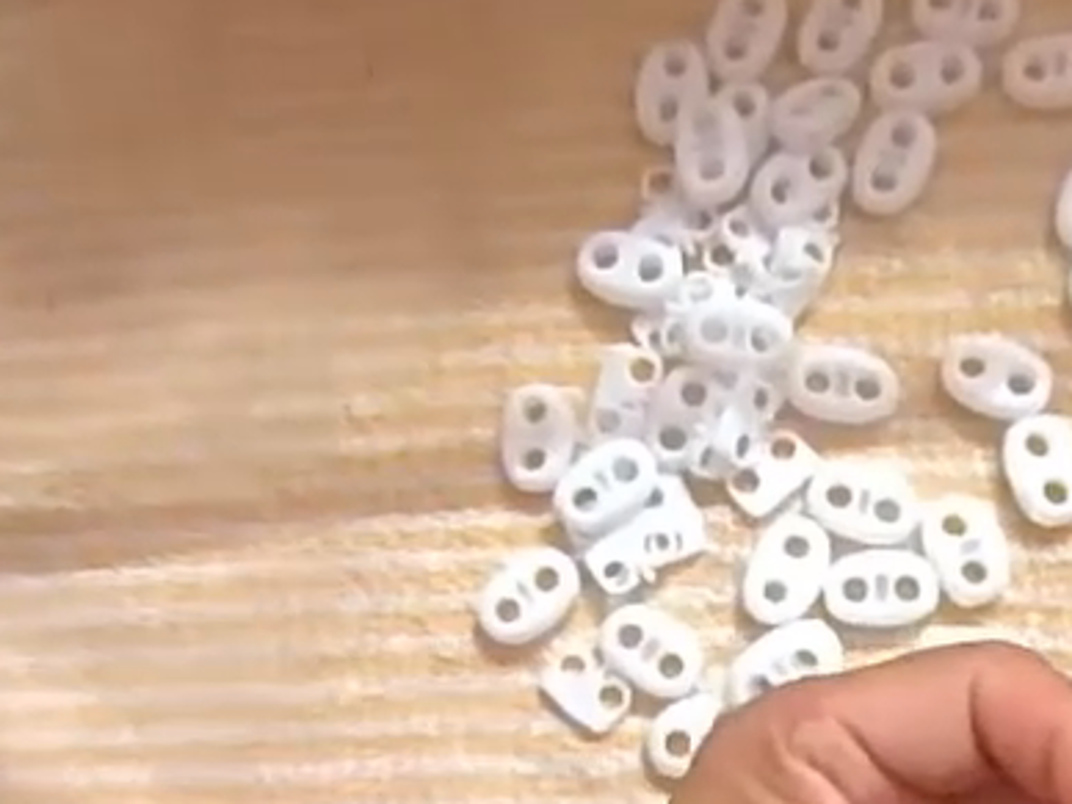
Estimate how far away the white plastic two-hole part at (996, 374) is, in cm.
34.3
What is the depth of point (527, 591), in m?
0.345
